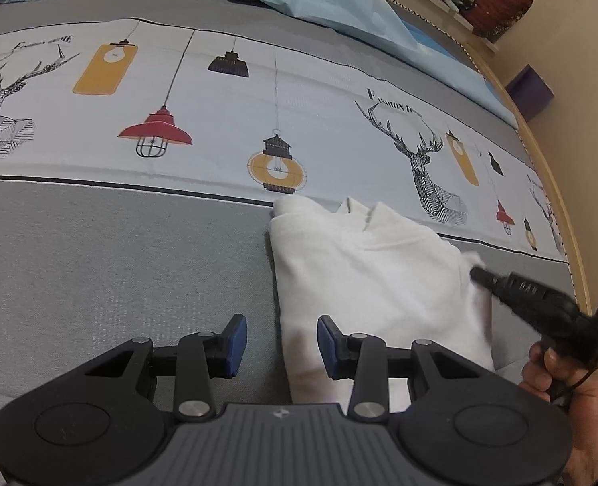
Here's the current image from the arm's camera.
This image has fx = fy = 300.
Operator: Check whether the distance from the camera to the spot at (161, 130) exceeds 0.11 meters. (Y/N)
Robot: Y
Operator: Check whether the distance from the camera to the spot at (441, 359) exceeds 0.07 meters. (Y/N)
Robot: Y
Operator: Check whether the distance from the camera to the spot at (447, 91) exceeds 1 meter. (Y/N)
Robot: N
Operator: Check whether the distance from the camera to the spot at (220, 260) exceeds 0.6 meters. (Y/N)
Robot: N
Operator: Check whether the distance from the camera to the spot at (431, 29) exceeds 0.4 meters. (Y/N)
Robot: Y
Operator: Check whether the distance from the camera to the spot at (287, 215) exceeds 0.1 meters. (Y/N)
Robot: Y
